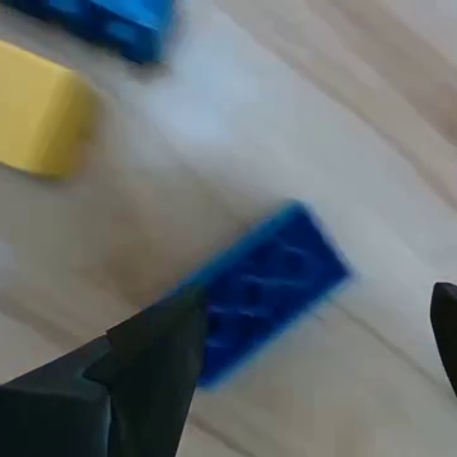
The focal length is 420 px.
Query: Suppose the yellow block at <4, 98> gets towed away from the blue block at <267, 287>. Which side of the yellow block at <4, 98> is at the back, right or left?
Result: right
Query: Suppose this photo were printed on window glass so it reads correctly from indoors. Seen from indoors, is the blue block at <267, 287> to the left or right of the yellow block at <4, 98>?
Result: right
